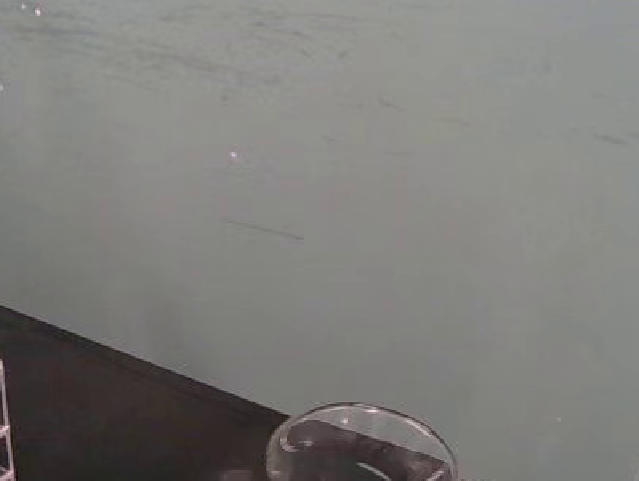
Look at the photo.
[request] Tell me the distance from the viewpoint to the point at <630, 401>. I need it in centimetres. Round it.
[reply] around 67 cm
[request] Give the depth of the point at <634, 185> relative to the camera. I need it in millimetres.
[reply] around 605 mm
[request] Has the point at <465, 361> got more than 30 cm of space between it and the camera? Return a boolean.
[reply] true
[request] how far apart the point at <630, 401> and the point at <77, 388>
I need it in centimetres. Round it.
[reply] around 56 cm
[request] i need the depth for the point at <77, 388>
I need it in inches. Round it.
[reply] around 16 in
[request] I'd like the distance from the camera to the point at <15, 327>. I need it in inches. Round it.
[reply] around 18 in
